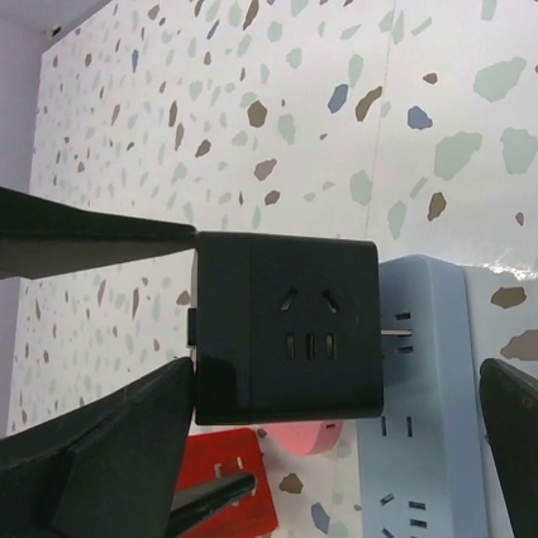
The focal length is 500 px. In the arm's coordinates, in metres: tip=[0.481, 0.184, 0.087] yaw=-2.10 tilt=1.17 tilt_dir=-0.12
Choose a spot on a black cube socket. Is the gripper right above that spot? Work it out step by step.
Black cube socket: pixel (286, 338)
Going straight down, the gripper lands at: (349, 371)
Gap right in the image ~ -0.011 m
Gap up in the image ~ 0.010 m
Image right, in the arm's axes = (cos(yaw), sin(yaw)) = (cos(-2.10), sin(-2.10)) = (-0.505, -0.863)
Image up, in the arm's axes = (-sin(yaw), cos(yaw)) = (0.863, -0.505)
Move = gap right * image right + gap up * image up = -0.011 * (-0.505, -0.863) + 0.010 * (0.863, -0.505) = (0.014, 0.004) m
Goal = tip + move = (0.481, 0.184) + (0.014, 0.004) = (0.495, 0.188) m
Distance to move = sqrt(0.014**2 + 0.004**2) = 0.015 m
Lined up (within 0.02 m)? 0.015 < 0.02, so yes
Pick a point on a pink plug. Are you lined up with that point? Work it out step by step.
Pink plug: pixel (300, 437)
Going straight down, the gripper lands at: (349, 371)
Gap right in the image ~ -0.084 m
Gap up in the image ~ -0.031 m
Image right, in the arm's axes = (cos(yaw), sin(yaw)) = (cos(-2.10), sin(-2.10)) = (-0.505, -0.863)
Image up, in the arm's axes = (-sin(yaw), cos(yaw)) = (0.863, -0.505)
Move = gap right * image right + gap up * image up = -0.084 * (-0.505, -0.863) + (-0.031) * (0.863, -0.505) = (0.016, 0.088) m
Goal = tip + move = (0.481, 0.184) + (0.016, 0.088) = (0.497, 0.272) m
Distance to move = sqrt(0.016**2 + 0.088**2) = 0.089 m
Lined up (within 0.02 m)? 0.089 >= 0.02, so no
